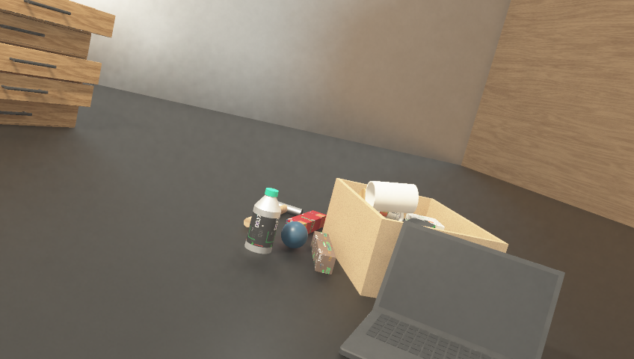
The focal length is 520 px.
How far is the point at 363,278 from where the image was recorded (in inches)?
42.71

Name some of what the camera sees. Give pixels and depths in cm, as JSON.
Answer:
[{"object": "box", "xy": [322, 253], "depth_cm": 116.2}, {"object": "mug", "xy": [392, 197], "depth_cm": 122.9}, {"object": "bottle", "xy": [264, 223], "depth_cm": 116.9}, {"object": "ball", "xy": [294, 234], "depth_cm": 124.6}]

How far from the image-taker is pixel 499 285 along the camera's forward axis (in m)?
0.951

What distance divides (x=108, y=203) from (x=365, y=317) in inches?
27.71

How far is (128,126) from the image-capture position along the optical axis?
8.209 feet

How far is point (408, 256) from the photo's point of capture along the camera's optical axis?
3.304 feet

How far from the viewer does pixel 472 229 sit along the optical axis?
4.125 ft

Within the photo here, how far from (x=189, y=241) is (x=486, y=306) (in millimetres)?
628

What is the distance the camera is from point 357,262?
1138 mm

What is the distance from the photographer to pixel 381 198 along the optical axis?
122.3 centimetres

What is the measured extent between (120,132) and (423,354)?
1858mm

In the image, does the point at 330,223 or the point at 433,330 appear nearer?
the point at 433,330

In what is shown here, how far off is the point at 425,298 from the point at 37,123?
5.416 ft

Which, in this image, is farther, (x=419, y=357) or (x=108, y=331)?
(x=419, y=357)

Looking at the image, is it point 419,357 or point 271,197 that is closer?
point 419,357

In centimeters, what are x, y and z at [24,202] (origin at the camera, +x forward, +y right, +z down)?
(112.2, -63.4, 4.9)

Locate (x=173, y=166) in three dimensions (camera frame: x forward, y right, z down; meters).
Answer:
(1.873, -0.518, -0.047)

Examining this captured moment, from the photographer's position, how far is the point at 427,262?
3.264 ft
